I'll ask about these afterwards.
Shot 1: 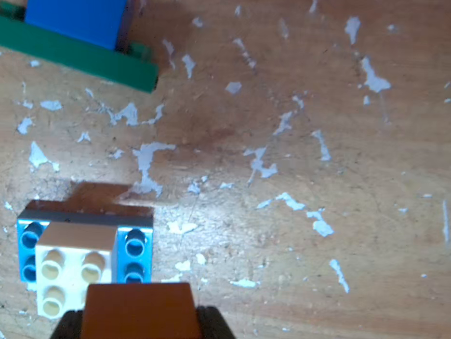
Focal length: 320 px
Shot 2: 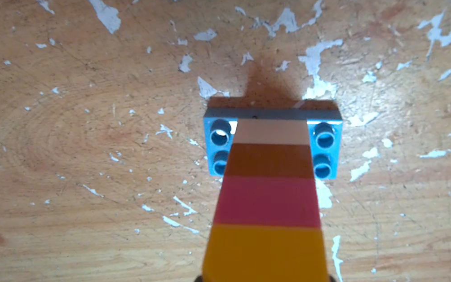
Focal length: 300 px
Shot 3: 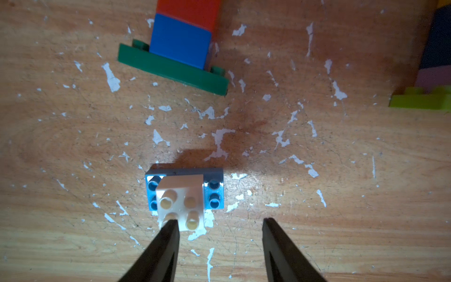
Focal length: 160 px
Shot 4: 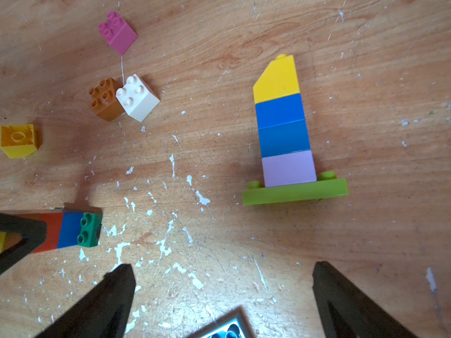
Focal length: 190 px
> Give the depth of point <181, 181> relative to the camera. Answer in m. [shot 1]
0.153
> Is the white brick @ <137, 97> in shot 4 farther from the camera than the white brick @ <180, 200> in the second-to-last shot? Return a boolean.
true
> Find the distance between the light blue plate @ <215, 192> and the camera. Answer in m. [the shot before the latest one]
0.128
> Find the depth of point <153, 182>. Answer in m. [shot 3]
0.127
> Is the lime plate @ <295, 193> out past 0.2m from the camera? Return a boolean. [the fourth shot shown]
false
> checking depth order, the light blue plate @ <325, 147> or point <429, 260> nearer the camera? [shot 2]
light blue plate @ <325, 147>
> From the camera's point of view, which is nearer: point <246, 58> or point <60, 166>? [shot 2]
point <246, 58>
